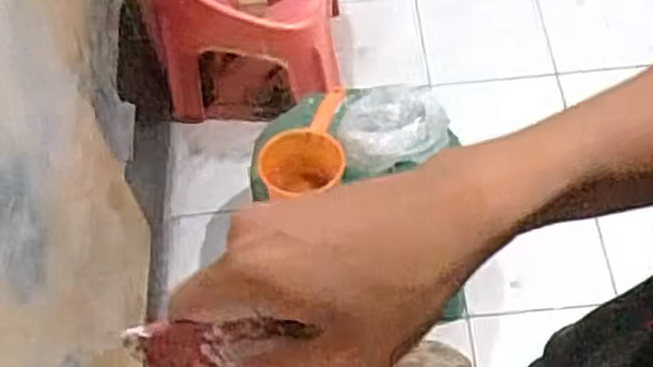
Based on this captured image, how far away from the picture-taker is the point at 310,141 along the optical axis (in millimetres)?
1252

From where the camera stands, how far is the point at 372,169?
1268mm

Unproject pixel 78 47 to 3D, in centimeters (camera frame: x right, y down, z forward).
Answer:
(-36.5, -19.7, 118.8)

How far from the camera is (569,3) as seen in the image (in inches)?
71.58

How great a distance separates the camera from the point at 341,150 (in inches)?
49.47

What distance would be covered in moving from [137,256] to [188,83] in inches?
16.71

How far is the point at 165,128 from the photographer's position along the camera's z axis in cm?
160.4

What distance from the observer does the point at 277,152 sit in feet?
4.047

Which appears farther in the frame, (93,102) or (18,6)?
(93,102)

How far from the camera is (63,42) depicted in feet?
3.765

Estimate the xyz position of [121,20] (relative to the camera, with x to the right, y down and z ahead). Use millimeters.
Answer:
(-355, -281, 1407)

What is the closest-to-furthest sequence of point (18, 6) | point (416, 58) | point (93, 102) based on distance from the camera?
1. point (18, 6)
2. point (93, 102)
3. point (416, 58)

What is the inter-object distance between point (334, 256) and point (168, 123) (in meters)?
1.370

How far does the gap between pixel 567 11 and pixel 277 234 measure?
5.539 feet

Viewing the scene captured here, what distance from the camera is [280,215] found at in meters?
0.294

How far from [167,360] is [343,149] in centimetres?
95.4

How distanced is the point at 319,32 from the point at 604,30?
0.689 meters

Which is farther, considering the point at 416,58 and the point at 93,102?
the point at 416,58

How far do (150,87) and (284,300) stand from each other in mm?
1320

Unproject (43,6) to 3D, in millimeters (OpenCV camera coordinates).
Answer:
(-379, -235, 1090)

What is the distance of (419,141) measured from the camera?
1.296 meters

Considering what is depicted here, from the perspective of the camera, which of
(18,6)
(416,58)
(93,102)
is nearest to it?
(18,6)
